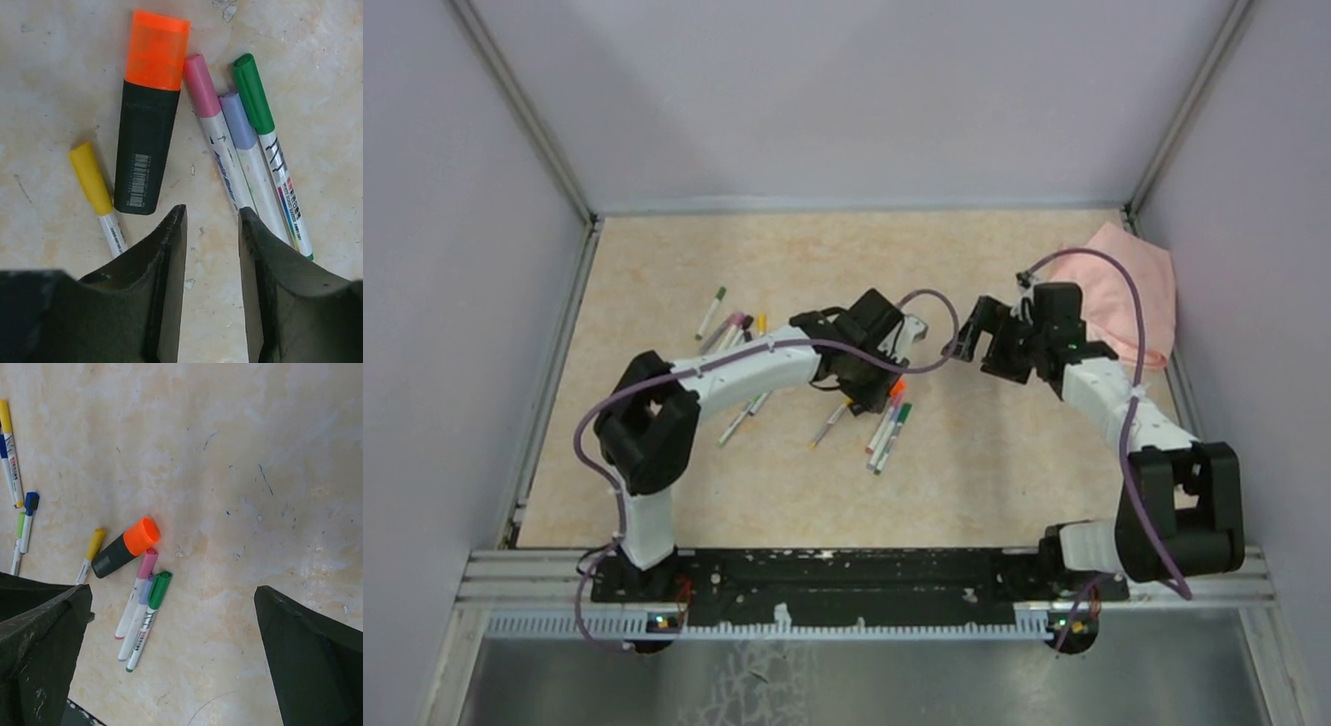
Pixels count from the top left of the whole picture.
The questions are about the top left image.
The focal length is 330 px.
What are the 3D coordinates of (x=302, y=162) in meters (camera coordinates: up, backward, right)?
(0.011, -0.197, 0.074)

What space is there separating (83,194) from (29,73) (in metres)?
0.070

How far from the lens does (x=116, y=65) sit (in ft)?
0.551

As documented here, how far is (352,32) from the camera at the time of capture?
0.165 m

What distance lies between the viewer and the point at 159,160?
177 mm

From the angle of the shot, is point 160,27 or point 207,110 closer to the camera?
point 160,27

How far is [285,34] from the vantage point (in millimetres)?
165

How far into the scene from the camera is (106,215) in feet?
0.647

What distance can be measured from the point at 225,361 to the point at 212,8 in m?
0.255

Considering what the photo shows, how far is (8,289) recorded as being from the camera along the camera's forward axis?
3.6 cm

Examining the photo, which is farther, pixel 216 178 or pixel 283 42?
pixel 216 178

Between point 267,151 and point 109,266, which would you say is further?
point 267,151

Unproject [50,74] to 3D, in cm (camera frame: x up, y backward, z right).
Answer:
(5.3, -16.9, -6.5)

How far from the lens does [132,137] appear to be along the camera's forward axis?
169 millimetres

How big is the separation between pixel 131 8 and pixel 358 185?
0.169 meters

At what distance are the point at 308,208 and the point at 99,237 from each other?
0.134m

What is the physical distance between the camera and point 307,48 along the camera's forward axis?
16.8 cm
